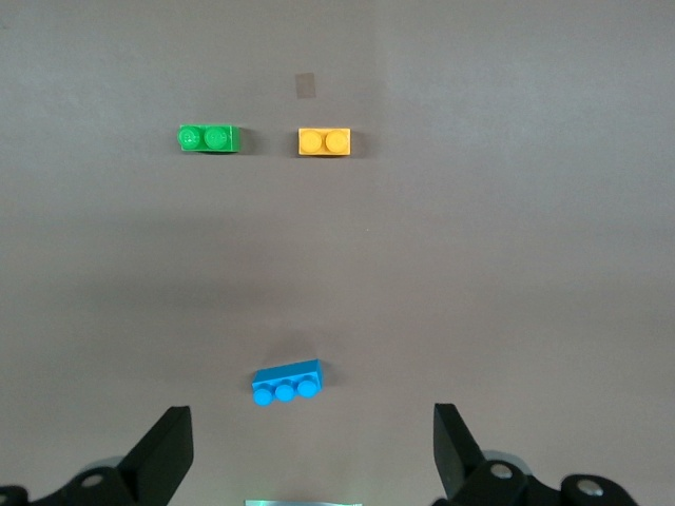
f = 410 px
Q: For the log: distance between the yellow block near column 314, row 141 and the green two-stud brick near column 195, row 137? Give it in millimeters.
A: 140 mm or so.
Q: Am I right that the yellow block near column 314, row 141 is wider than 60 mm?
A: No.
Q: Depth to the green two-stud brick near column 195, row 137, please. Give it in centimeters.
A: I'd say 47.7 cm.
